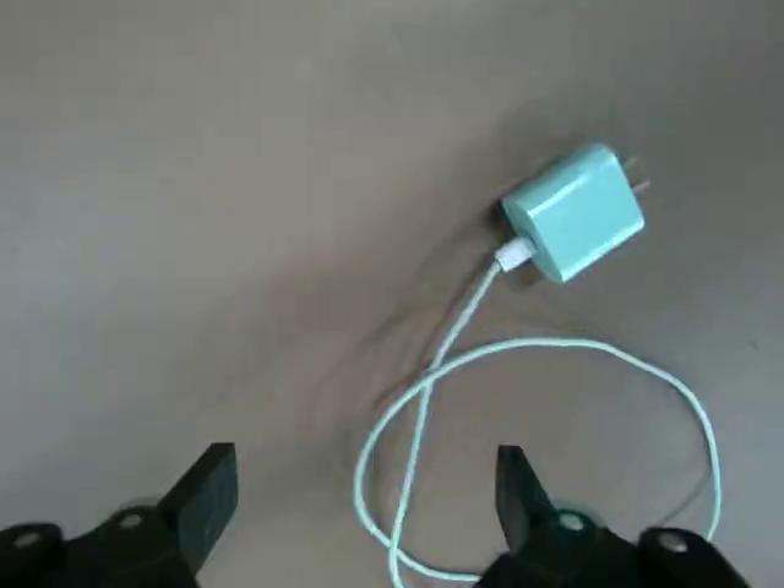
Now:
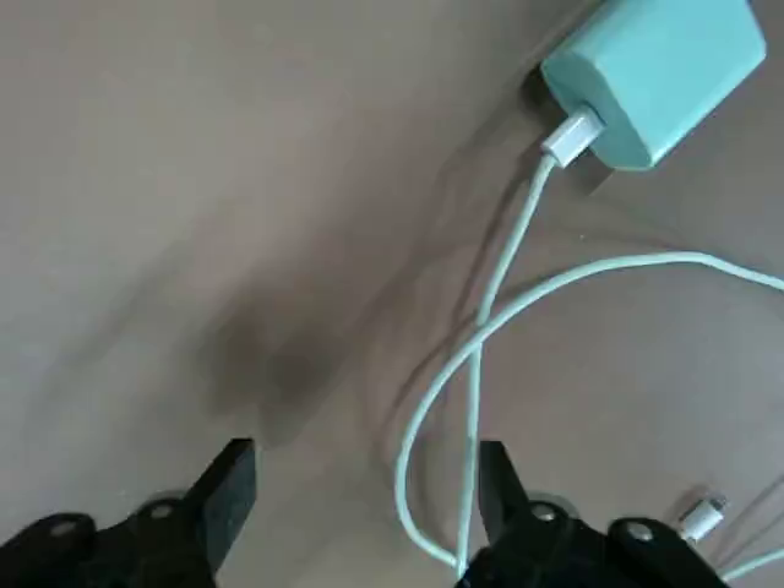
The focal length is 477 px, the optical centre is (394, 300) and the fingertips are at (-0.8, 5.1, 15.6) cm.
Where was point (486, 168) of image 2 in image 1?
[454, 261]
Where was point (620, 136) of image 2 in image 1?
[545, 258]
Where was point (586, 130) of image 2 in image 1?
[523, 250]
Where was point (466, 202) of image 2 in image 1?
[436, 282]
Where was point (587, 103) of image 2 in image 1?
[526, 232]
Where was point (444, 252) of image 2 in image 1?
[415, 311]
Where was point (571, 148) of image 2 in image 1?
[512, 260]
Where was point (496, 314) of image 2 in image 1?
[448, 362]
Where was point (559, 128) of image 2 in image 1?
[505, 245]
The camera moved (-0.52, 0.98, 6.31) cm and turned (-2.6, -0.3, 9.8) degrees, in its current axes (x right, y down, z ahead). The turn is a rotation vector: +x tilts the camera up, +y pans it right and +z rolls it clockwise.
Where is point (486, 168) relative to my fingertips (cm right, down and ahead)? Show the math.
Same point in image 1: (454, 261)
Lens distortion: small
With the camera's turn undone = (454, 261) rotated by (2.6, 0.3, -9.8) degrees = (447, 229)
Disparity in y = 229 - 168 = 61 px
Pixels from centre = 229 - 300 = -71 px
Depth = (focal length * move down - pixels from centre * move ahead) / disparity = (477 * 0.98 - (-71) * 6.31) / 61 = (467.46 - (-448.01)) / 61 = 915.47 / 61 = 15.0 cm
Right of the camera = (x - centre x) * depth / focal length = (486 - 394) * 15.0 / 477 = 2.9 cm
Down from the camera = (y - centre y) * depth / focal length = (168 - 300) * 15.0 / 477 = -4.2 cm
From the fingertips = (right, down, depth) - fingertips = (2.9, -4.2, 15.0) - (-0.8, 5.1, 15.6) = (3.7, -9.3, -0.6) cm
If I closed now, would that point be between the fingertips? no
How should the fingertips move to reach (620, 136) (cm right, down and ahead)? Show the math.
Same point in image 1: (545, 258)
Lens distortion: small
With the camera's turn undone = (545, 258) rotated by (2.6, 0.3, -9.8) degrees = (537, 211)
Disparity in x = 537 - 620 = -83 px
Pixels from centre = 537 - 394 = 143 px
Depth = (focal length * move right - pixels from centre * move ahead) / disparity = (477 * (-0.52) - 143 * 6.31) / (-83) = (-248.04 - 902.33) / (-83) = -1150.37 / (-83) = 13.9 cm
Right of the camera = (x - centre x) * depth / focal length = (620 - 394) * 13.9 / 477 = 6.6 cm
Down from the camera = (y - centre y) * depth / focal length = (136 - 300) * 13.9 / 477 = -4.8 cm
From the fingertips = (right, down, depth) - fingertips = (6.6, -4.8, 13.9) - (-0.8, 5.1, 15.6) = (7.4, -9.9, -1.7) cm
If I closed now, would that point be between the fingertips? no
